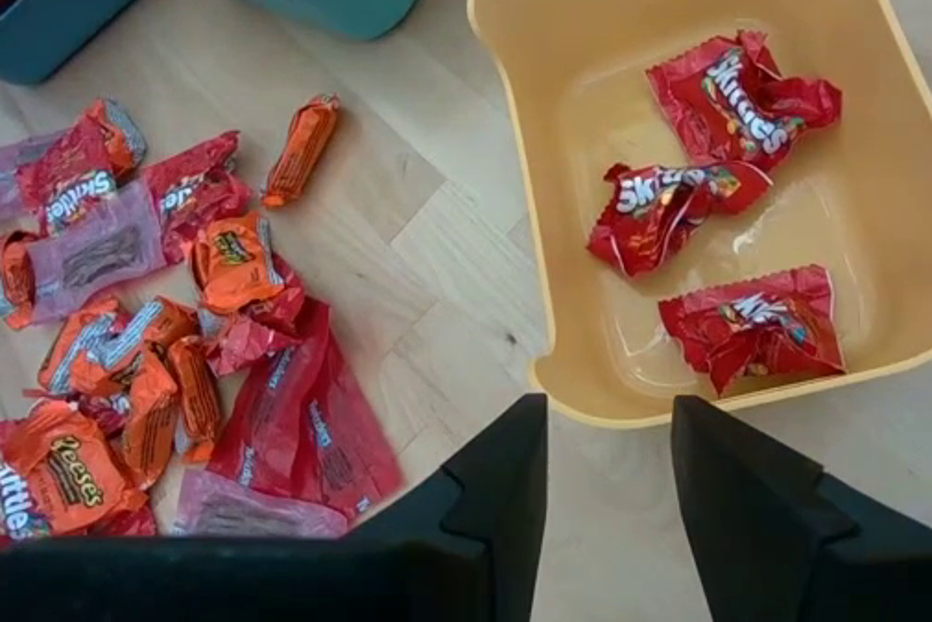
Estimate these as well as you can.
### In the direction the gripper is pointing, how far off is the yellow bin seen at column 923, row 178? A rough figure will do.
Approximately 10cm.

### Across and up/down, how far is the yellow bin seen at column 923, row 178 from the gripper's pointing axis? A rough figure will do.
Right by 11cm / up by 3cm.

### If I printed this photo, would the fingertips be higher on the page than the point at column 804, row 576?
Yes.

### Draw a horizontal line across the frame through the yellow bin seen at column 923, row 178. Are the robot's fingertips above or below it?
Below.

